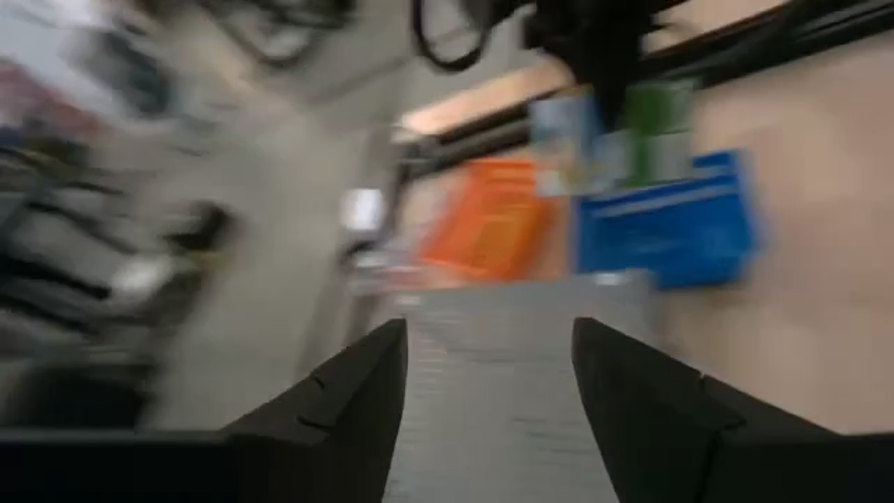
Question: How much more must the gripper move forward for its fingers to be level with the blue basket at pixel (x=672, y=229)? Use mm.
Answer: 331

Question: How far should the hand move laterally to line up with the blue basket? Use mm.
Answer: 207 to the right

